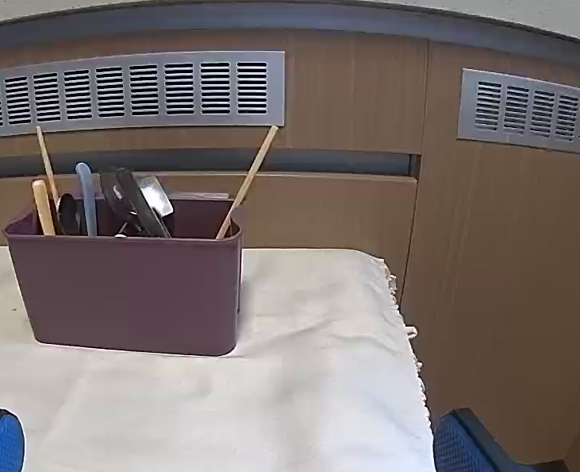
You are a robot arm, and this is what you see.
point (512, 380) range from camera:
0.662 m
point (205, 114) range from camera:
0.499 m
point (262, 60) range from camera:
0.481 m
point (411, 92) range from camera:
0.500 m
